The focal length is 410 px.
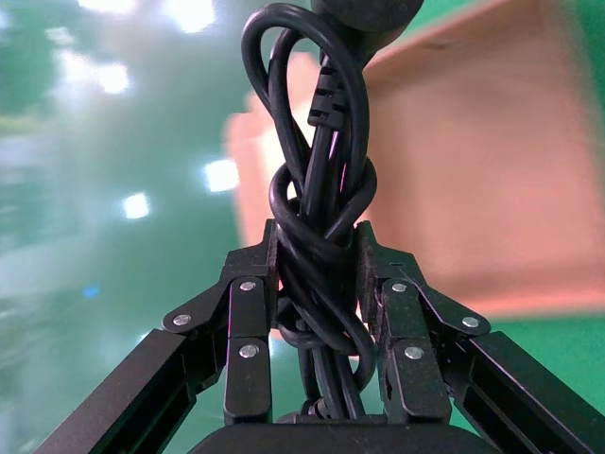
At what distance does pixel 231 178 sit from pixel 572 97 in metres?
0.40

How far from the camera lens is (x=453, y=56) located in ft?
1.24

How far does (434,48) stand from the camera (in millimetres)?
379

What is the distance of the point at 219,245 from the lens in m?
0.61

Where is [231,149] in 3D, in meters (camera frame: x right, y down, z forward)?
(-0.099, -0.106, 0.568)

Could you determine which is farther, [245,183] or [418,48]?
[245,183]

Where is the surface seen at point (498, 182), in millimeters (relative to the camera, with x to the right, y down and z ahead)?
(174, -40, 367)

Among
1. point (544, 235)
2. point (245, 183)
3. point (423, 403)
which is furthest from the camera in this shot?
point (245, 183)

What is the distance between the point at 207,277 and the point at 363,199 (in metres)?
0.52

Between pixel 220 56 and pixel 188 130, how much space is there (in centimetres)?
12.1

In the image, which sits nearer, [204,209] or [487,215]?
[487,215]

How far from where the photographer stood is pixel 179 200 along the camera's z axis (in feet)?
2.14

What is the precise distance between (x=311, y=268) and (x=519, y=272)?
11.33 inches

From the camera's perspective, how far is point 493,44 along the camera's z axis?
357 millimetres

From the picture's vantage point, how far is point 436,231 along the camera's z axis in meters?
0.41

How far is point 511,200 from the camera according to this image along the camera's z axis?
1.190 feet

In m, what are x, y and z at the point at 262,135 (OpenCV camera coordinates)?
(-0.052, -0.117, 0.529)

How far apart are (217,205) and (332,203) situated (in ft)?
1.54

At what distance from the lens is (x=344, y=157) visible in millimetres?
147

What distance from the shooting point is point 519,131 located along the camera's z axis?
1.159ft

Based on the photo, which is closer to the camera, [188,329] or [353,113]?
[188,329]

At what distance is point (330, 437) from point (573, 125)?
35.5cm

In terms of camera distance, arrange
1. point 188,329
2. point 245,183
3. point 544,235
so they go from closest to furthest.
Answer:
point 188,329
point 544,235
point 245,183
